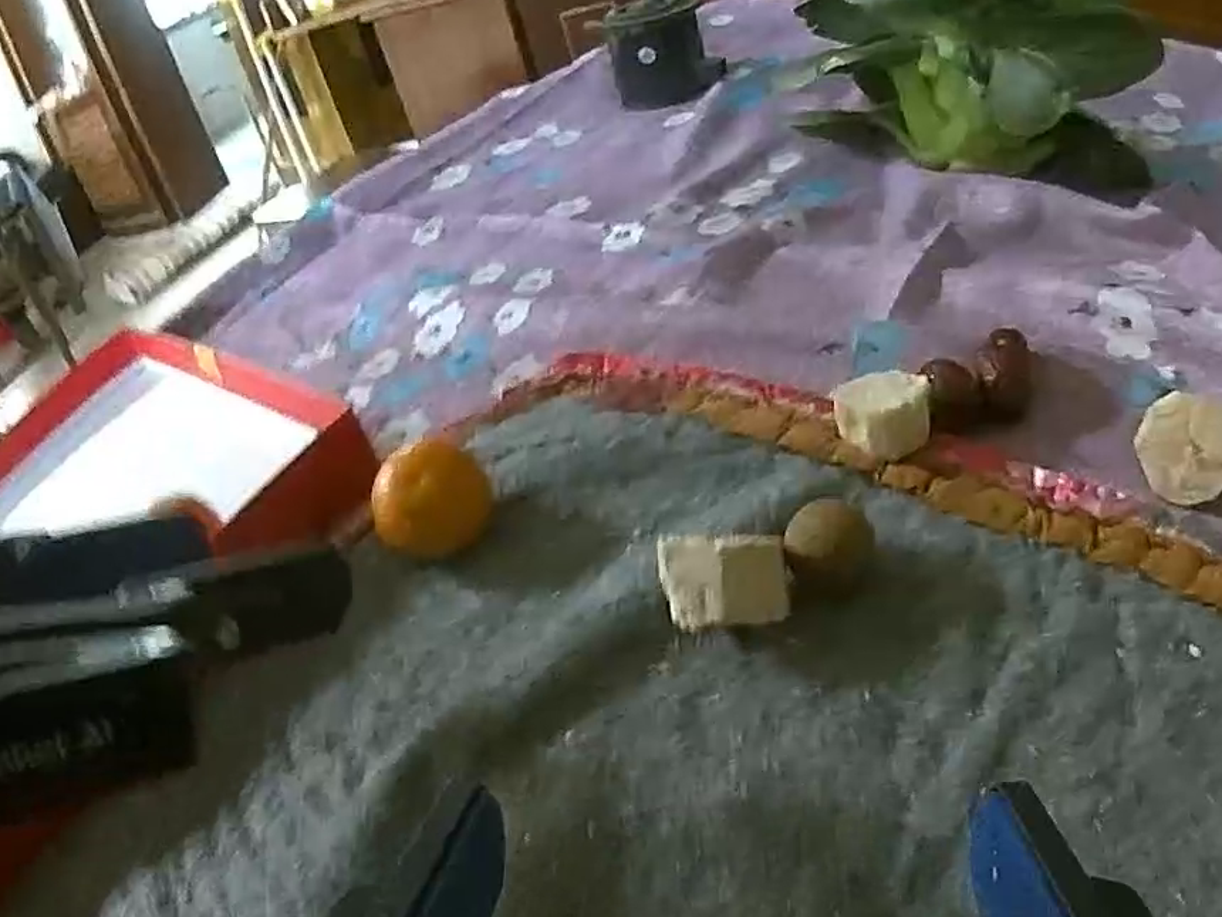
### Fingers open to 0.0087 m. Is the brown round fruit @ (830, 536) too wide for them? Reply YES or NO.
YES

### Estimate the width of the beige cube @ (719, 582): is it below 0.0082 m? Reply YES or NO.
NO

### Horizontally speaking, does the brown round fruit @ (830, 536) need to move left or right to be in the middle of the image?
left

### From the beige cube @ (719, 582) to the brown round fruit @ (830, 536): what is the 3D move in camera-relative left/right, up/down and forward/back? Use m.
right 0.024 m, up 0.010 m, forward 0.004 m

